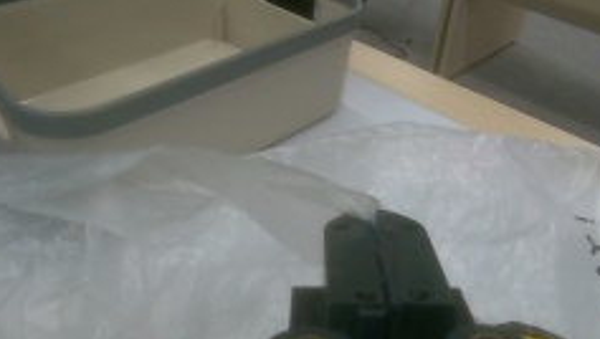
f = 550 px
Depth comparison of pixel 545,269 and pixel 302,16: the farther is pixel 302,16.
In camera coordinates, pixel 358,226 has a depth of 11.2 cm.
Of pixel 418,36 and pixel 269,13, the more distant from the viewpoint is pixel 418,36.
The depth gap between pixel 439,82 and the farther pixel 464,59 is 146.8 cm.
